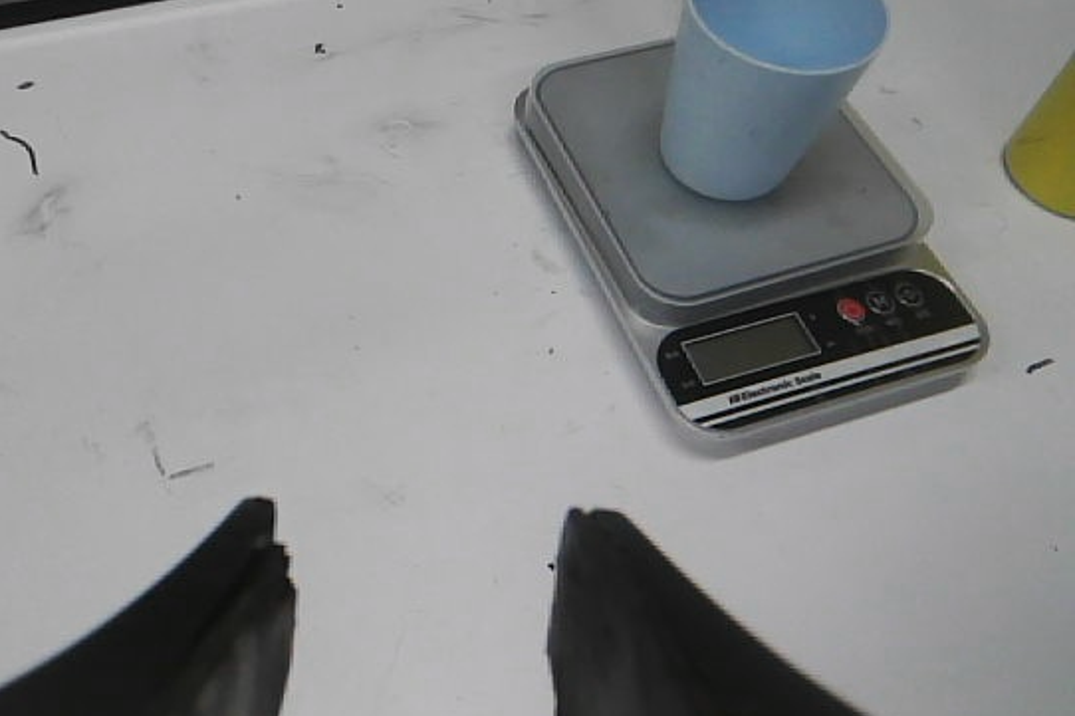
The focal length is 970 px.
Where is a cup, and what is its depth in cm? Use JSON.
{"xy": [782, 26], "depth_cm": 39.6}
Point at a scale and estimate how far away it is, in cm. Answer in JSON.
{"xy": [782, 314], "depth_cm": 40.7}
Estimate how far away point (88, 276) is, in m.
0.422
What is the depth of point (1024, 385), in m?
0.421
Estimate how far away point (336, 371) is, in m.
0.404
